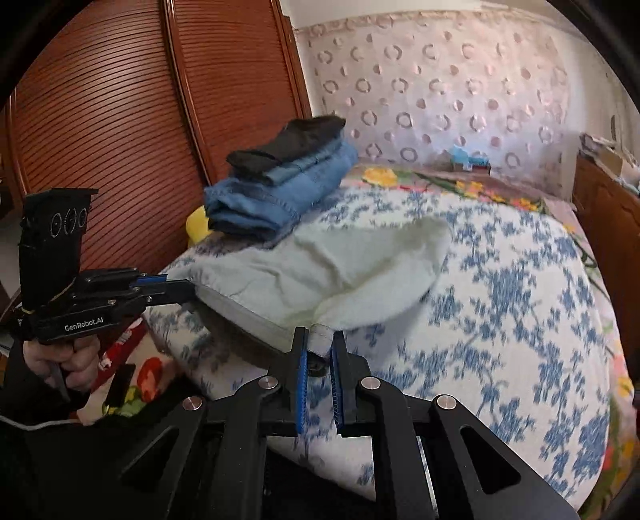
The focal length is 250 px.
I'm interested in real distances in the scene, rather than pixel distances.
The spot at pixel (346, 110) and the spot at pixel (347, 363) sit about two hundred thirty-six centimetres from each other.
A string stretched from the spot at pixel (421, 333) to the spot at pixel (364, 126) would measure two hundred twenty centimetres.
In this photo, of the spot at pixel (422, 107) and the spot at pixel (463, 349), the more distant one is the spot at pixel (422, 107).
Comparing the spot at pixel (283, 427) and the spot at pixel (347, 363), the smaller distance from the camera belongs to the spot at pixel (283, 427).
Judging by eye, the spot at pixel (346, 110) is one hundred eighty-eight centimetres from the camera.
Depth comparison of the spot at pixel (364, 126) and the spot at pixel (421, 333): the farther is the spot at pixel (364, 126).
